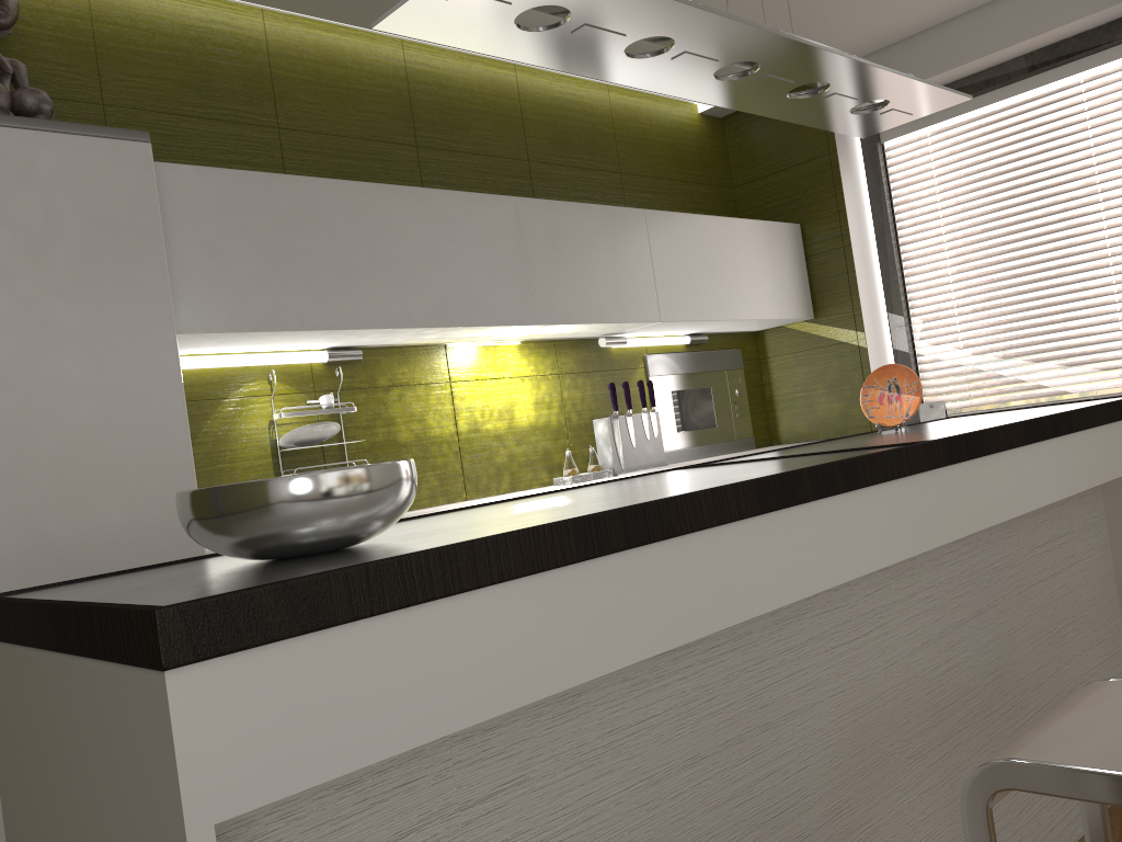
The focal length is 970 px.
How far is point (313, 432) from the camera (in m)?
2.843
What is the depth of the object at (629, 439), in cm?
377.2
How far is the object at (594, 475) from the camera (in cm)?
363.1
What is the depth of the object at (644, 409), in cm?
378.7
